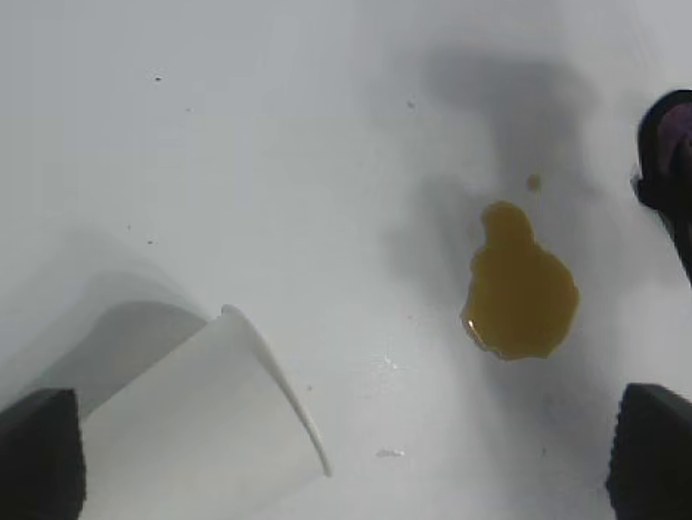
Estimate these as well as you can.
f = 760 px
Say the depth of the spot at (635, 336). Answer in centimeters.
37.6
Say the depth of the spot at (359, 344). Answer in centimeters.
31.0
Say the depth of the spot at (263, 324). Answer in centimeters.
29.2
Say the depth of the spot at (517, 157). Answer in centimeters.
35.1
